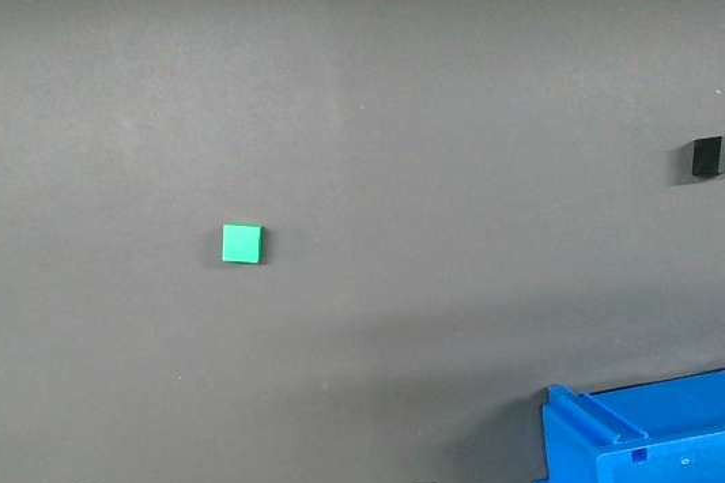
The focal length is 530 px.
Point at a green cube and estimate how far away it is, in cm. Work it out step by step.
Pixel: (244, 244)
Endpoints: (223, 243), (263, 245)
Size in the image = √((263 - 223)² + (245 - 243)²) = 40 px
Real size ≈ 4.1 cm
Depth = focal length · real size / size in the image = 530 · 4.1 / 40 = 54.3 cm
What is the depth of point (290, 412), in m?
0.59
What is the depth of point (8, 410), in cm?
58.7
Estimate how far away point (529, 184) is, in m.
0.53
